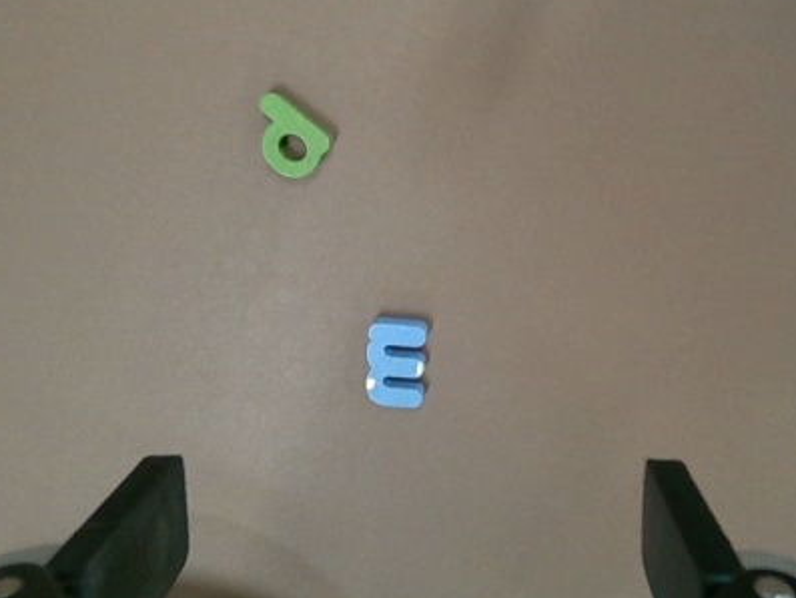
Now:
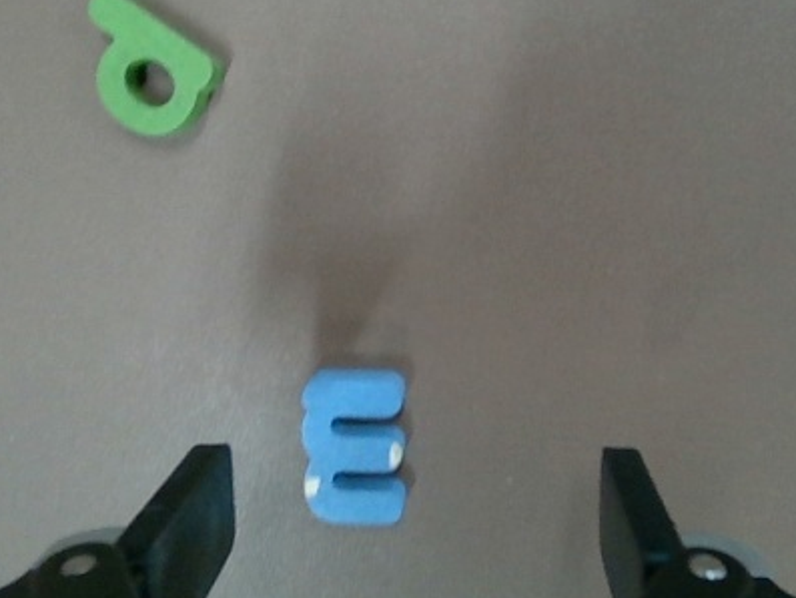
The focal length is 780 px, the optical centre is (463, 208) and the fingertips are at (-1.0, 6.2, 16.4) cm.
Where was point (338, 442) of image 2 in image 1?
[387, 359]
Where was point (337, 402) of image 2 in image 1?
[389, 336]
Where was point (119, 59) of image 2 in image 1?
[275, 133]
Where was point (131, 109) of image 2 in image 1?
[280, 162]
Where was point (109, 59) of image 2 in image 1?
[269, 132]
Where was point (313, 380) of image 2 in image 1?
[375, 323]
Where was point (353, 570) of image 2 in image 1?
[390, 435]
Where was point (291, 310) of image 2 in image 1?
[366, 281]
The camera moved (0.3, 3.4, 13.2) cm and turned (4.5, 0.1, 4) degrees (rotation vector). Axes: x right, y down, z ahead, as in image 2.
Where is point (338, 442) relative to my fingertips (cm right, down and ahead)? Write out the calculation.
Same point in image 1: (387, 359)
Lens distortion: small
Without the rotation = (387, 359) rotated by (-4.5, -0.1, -4) degrees = (397, 429)
Disparity in x = 397 − 338 = 59 px
Pixels from centre = 397 − 463 = -66 px
Depth = (focal length × move right − pixels from centre × move ahead) ÷ disparity = (780 × 0.3 − (-66) × 13.2) ÷ 59 = (234 − (-871.2)) ÷ 59 = 1105.2 ÷ 59 = 18.7 cm
Right of the camera = (x − centre x) × depth ÷ focal length = (338 − 463) × 18.7 ÷ 780 = -3.0 cm
Down from the camera = (y − centre y) × depth ÷ focal length = (442 − 208) × 18.7 ÷ 780 = 5.6 cm
Offset = (right, down, depth) − fingertips = (-3.0, 5.6, 18.7) − (-1.0, 6.2, 16.4) = (-2.0, -0.6, 2.3) cm
Between the fingers? no
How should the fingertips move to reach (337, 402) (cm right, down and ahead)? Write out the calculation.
Same point in image 1: (389, 336)
Lens distortion: small
Without the rotation = (389, 336) rotated by (-4.5, -0.1, -4) degrees = (398, 405)
Disparity in x = 398 − 337 = 61 px
Pixels from centre = 398 − 463 = -65 px
Depth = (focal length × move right − pixels from centre × move ahead) ÷ disparity = (780 × 0.3 − (-65) × 13.2) ÷ 61 = (234 − (-858)) ÷ 61 = 1092 ÷ 61 = 17.9 cm
Right of the camera = (x − centre x) × depth ÷ focal length = (337 − 463) × 17.9 ÷ 780 = -2.9 cm
Down from the camera = (y − centre y) × depth ÷ focal length = (402 − 208) × 17.9 ÷ 780 = 4.5 cm
Offset = (right, down, depth) − fingertips = (-2.9, 4.5, 17.9) − (-1.0, 6.2, 16.4) = (-1.9, -1.7, 1.5) cm
Between the fingers? no
